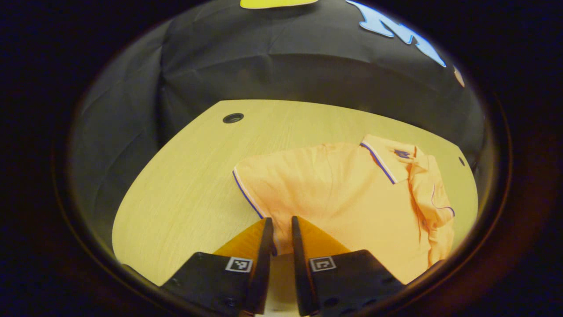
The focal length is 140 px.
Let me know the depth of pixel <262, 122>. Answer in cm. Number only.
32.1

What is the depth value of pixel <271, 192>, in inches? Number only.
6.5

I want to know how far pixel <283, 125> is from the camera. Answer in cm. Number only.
30.5

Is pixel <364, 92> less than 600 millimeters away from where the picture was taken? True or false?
True

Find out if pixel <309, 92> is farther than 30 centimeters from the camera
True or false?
True

